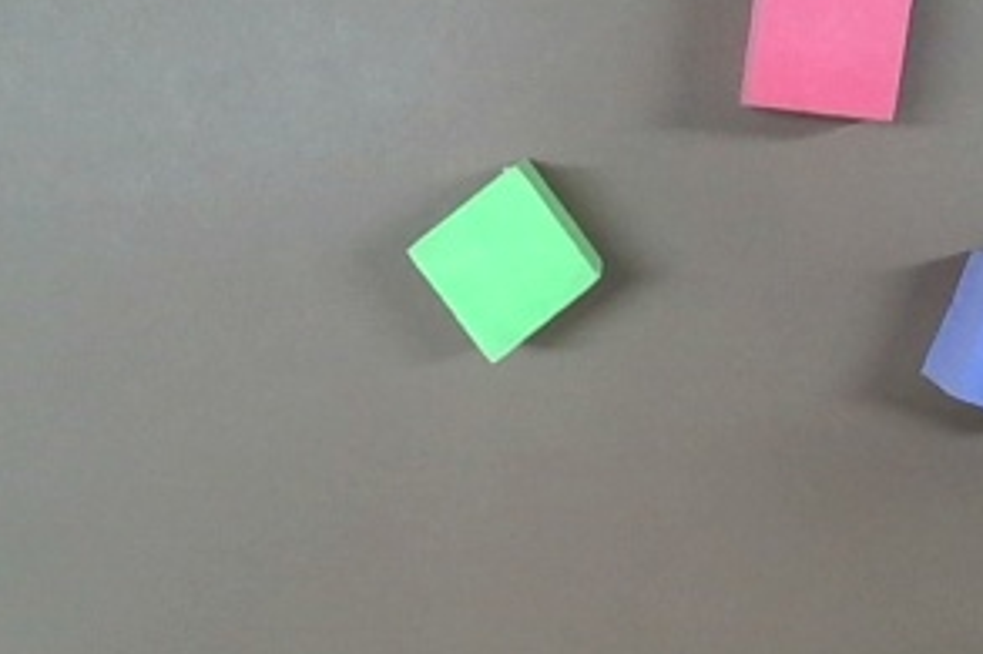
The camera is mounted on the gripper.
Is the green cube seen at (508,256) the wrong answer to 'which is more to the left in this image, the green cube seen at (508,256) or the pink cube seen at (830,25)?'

No.

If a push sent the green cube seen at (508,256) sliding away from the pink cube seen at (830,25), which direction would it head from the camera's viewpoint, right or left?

Left.

